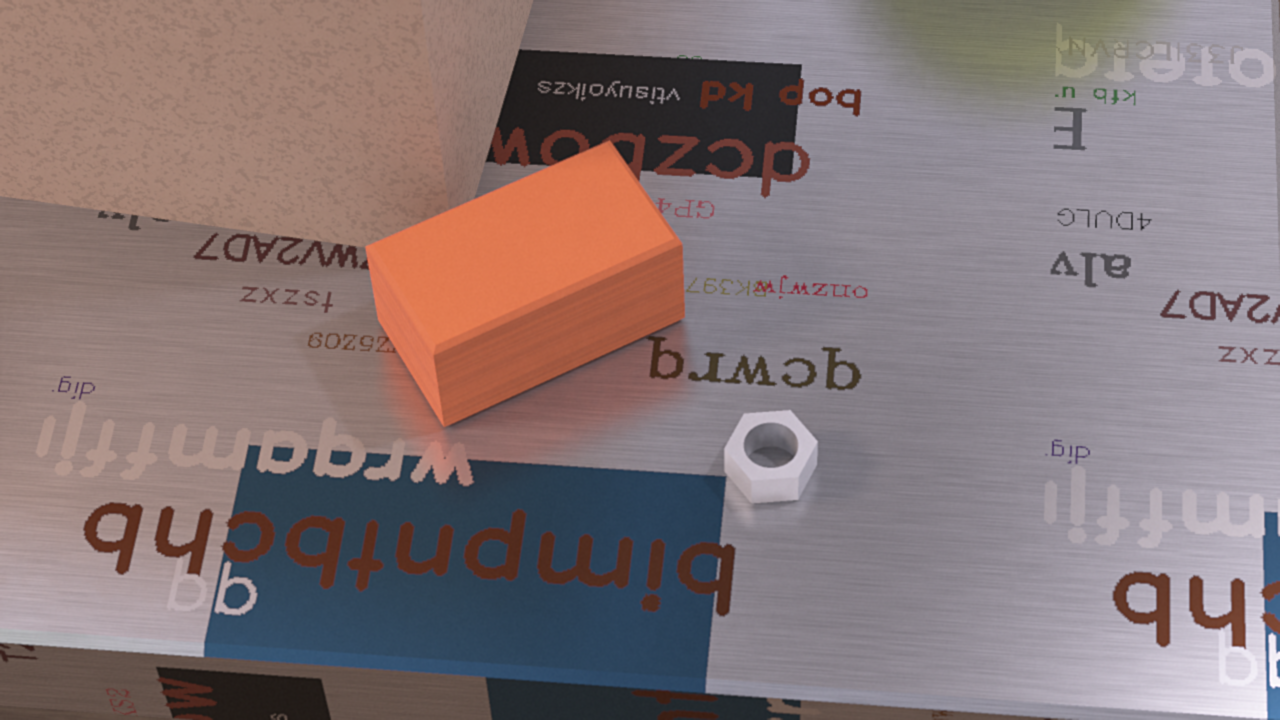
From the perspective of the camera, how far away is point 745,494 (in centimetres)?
59.0

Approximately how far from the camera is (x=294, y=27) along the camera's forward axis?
0.577 m

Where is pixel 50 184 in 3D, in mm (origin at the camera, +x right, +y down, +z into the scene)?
(-126, -37, 635)

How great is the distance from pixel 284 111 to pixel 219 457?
71mm

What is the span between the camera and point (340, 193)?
2.025 ft

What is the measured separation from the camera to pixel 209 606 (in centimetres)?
58.0

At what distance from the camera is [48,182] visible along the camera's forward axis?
63.5 cm

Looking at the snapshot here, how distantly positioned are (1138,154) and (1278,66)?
0.042 meters

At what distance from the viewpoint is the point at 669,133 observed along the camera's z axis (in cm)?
64.7

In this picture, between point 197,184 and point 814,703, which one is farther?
point 197,184

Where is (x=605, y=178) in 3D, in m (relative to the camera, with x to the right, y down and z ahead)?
(-0.007, -0.037, 0.605)

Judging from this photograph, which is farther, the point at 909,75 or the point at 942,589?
the point at 909,75

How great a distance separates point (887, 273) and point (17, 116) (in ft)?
0.604

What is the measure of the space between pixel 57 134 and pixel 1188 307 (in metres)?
0.238

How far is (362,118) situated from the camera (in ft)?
1.954

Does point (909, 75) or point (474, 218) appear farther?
point (909, 75)

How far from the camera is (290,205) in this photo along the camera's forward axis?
62.4 centimetres

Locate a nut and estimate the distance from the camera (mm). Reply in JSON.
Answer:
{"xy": [767, 435], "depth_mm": 595}
